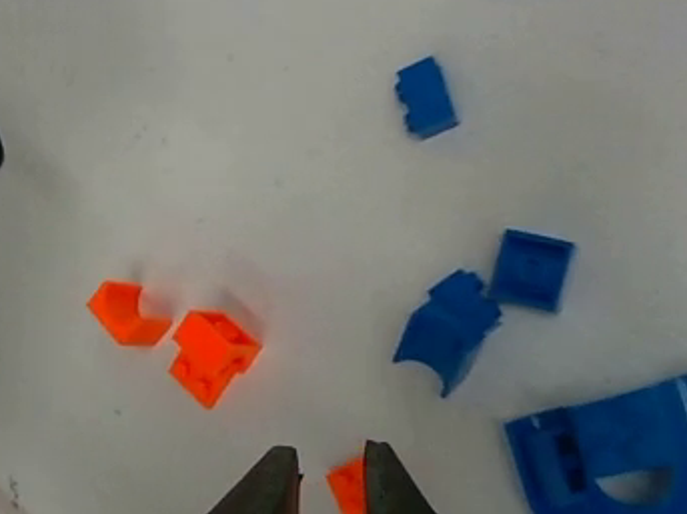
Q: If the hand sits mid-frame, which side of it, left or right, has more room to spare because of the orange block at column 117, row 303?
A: right
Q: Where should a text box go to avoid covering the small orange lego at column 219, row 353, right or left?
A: right
